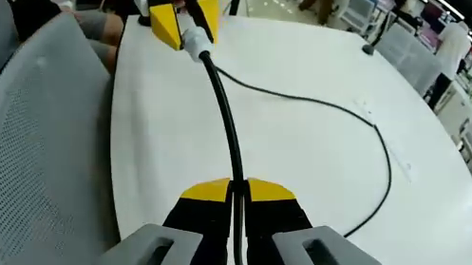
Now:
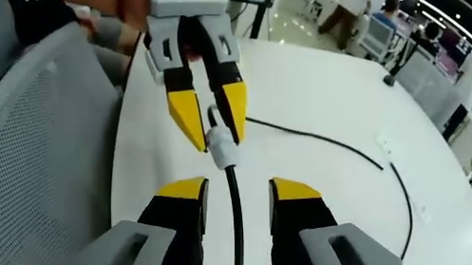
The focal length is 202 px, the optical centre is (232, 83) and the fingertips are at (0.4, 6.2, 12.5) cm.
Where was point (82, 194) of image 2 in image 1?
[83, 184]
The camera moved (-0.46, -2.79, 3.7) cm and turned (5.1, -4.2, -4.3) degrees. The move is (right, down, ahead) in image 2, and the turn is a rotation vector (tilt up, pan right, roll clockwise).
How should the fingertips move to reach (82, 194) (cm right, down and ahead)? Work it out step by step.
In image 1: (83, 184)
Lens distortion: too large to triangulate
Depth by eye ~ 17.3 cm
Right of the camera ~ -19.0 cm
Down from the camera ~ 14.0 cm
From the fingertips = (right, down, depth) - fingertips = (-19.0, 14.0, 17.3) - (0.4, 6.2, 12.5) = (-19.4, 7.8, 4.8) cm
Would the fingertips close on that exact spot? no
